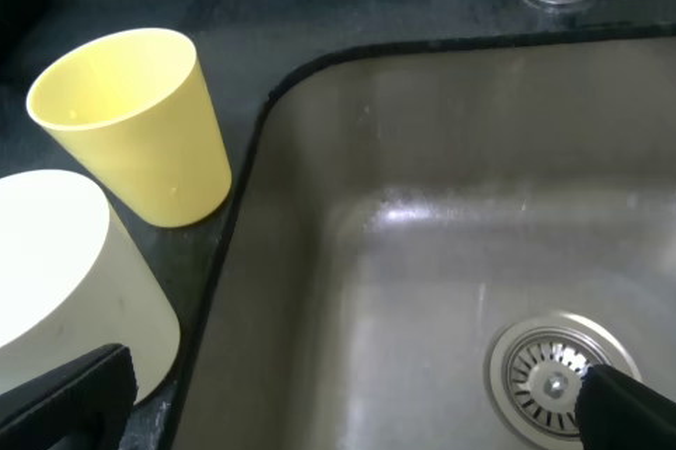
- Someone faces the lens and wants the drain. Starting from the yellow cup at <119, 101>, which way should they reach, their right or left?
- left
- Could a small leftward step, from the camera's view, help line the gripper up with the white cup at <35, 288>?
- yes
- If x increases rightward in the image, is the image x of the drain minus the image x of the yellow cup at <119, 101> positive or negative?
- positive
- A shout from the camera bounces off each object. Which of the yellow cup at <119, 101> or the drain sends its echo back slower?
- the drain
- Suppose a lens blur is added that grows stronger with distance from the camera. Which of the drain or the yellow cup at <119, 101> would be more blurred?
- the drain
